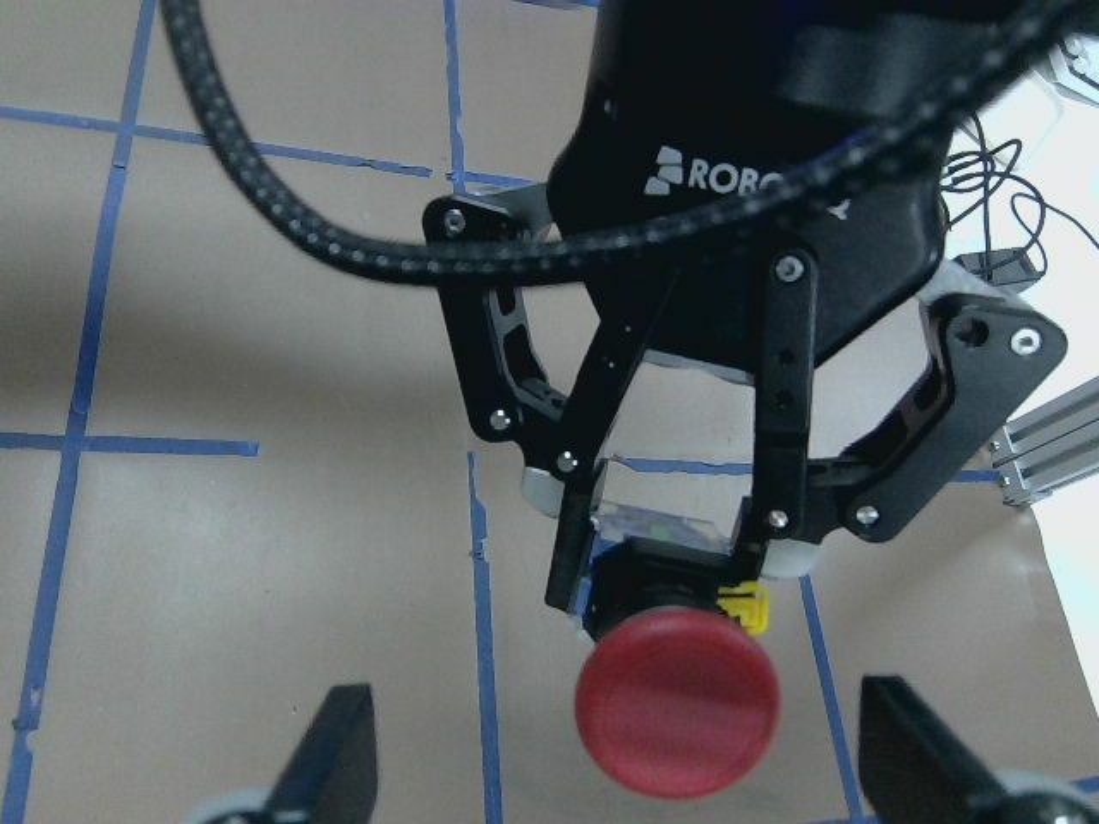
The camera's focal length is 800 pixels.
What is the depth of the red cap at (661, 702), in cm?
15.1
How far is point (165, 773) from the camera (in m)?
0.411
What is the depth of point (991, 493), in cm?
66.7
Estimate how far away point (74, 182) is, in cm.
53.4
